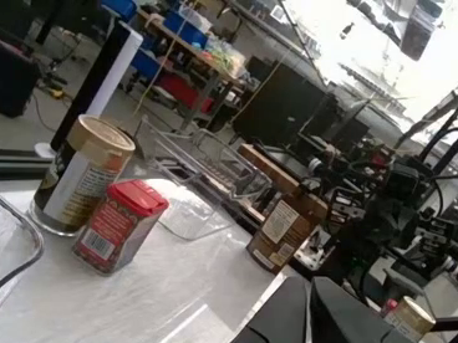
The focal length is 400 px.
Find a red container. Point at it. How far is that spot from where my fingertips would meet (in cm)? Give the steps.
Where the fingertips would meet: pixel (311, 297), depth ≈ 11.0 cm
Red container: pixel (131, 206), depth ≈ 36.9 cm
Ahead = object depth − fingertip depth = 36.9 − 11.0 = 25.9 cm
Right of the fingertips ≈ -14.1 cm
Down from the fingertips ≈ -3.8 cm
Distance = √(ahead² + right² + down²) = √(25.9² + (-14.1)² + (-3.8)²) = 29.7 cm
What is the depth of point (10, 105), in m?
2.58
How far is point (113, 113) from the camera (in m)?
3.66
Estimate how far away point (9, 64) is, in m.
2.46
